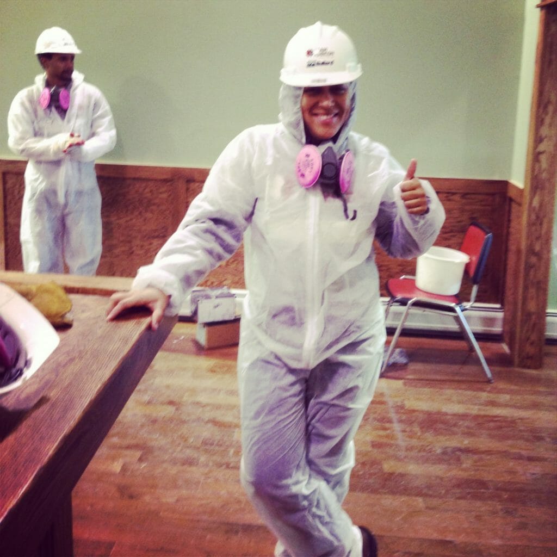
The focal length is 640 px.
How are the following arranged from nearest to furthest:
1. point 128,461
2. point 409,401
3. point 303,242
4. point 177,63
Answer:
point 303,242 < point 128,461 < point 409,401 < point 177,63

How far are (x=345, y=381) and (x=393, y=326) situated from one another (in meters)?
2.46

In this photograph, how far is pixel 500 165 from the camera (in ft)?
12.6

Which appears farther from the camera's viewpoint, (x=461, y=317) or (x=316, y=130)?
(x=461, y=317)

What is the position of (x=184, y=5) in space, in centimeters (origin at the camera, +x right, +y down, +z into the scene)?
(-56, -164, 381)

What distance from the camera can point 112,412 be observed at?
963 mm

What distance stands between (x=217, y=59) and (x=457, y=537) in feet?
9.69

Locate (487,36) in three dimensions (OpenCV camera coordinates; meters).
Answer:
(1.21, -1.40, 3.68)

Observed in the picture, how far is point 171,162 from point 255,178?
258 centimetres

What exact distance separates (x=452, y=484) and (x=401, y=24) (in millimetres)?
2612

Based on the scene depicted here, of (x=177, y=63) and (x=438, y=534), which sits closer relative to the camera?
(x=438, y=534)

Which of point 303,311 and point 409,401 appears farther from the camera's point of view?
point 409,401

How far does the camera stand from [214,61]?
12.6 ft

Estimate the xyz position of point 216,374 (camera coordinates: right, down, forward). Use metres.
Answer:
(-0.32, 0.50, 3.31)

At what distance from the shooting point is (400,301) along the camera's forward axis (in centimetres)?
329

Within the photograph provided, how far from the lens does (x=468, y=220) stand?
3.89 m

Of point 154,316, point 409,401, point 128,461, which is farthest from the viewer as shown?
point 409,401

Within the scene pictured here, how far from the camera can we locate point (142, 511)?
216 centimetres

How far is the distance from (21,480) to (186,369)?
2.70 metres

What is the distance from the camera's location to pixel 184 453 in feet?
8.29

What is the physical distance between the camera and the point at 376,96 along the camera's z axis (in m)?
3.80

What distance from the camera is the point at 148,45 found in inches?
152

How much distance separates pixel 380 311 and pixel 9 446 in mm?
1066
